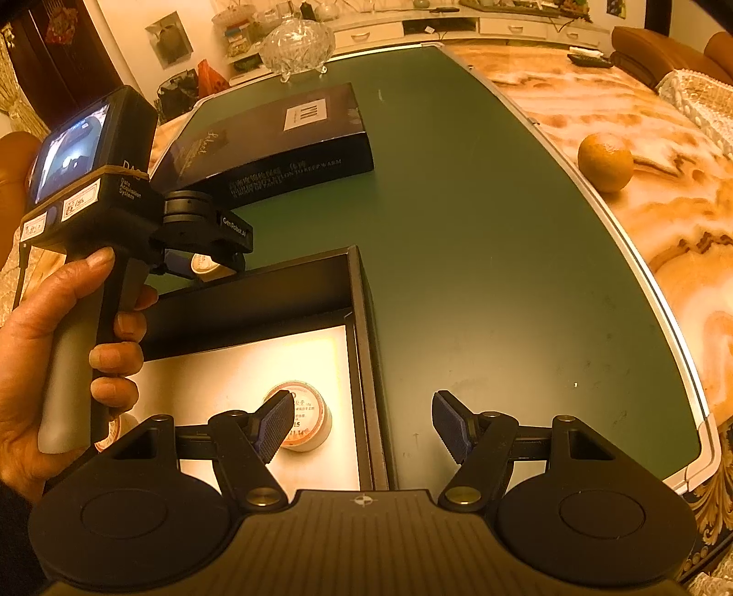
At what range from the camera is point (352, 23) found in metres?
1.374

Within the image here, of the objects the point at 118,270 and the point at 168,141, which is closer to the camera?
the point at 118,270

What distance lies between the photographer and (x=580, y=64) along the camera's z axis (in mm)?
504

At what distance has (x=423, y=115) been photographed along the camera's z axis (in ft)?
1.282

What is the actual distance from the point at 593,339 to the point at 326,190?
0.923 feet

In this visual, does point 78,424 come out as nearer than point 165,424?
No

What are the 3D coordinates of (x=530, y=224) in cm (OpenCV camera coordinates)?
(14.6, -8.0, 26.7)

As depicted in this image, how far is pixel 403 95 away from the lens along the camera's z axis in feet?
1.427

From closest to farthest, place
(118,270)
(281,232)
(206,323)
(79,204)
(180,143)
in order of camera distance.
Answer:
(79,204) < (118,270) < (206,323) < (281,232) < (180,143)

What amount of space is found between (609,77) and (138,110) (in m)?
0.870

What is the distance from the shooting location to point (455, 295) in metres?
0.245

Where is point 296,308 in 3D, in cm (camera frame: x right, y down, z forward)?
(-4.8, -0.5, 24.4)

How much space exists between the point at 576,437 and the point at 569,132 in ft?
1.498

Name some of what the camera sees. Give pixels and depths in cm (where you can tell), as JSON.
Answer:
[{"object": "cup", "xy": [203, 265]}, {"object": "open black tray", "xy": [365, 348], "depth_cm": 16.9}, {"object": "cut-glass bowl", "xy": [298, 45]}, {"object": "marble tabletop", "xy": [664, 219]}, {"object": "remote", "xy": [588, 60]}]

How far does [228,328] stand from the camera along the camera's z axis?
25.4cm

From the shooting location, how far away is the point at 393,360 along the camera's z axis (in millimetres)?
229

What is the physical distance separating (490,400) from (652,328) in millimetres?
151

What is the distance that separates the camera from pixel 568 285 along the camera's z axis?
23.0 cm
